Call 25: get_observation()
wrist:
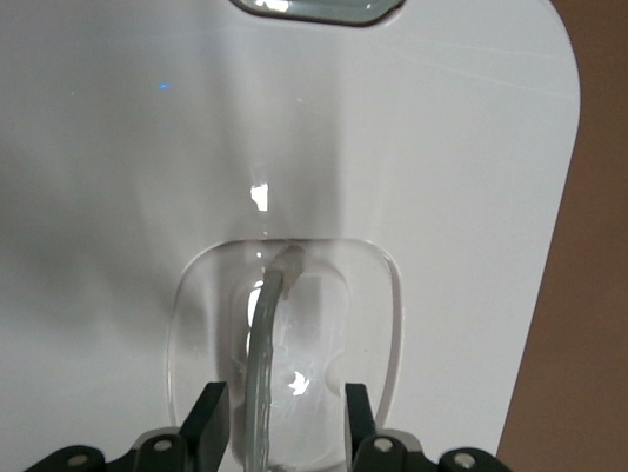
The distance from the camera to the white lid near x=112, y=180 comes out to 6.6 inches.
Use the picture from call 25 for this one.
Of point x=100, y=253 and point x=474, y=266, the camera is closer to point x=100, y=253.
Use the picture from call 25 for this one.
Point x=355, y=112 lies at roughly 7.0 inches from the camera.
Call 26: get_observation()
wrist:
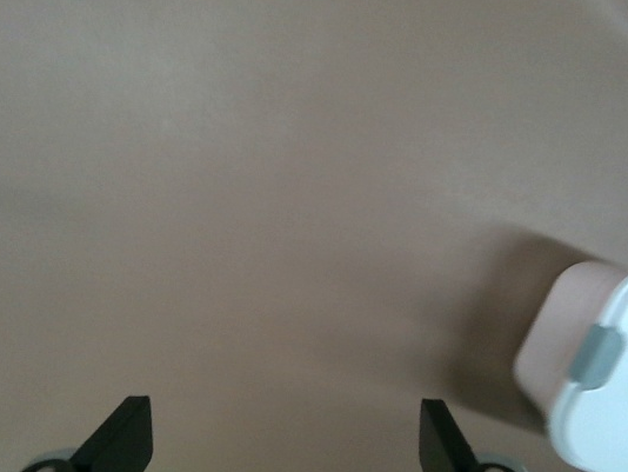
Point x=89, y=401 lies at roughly 23.1 inches from the camera.
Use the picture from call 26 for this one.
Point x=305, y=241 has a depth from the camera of 22.5 inches.
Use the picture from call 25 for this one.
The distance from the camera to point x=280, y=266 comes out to 7.6 inches.
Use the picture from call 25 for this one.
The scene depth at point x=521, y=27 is 7.1 inches.
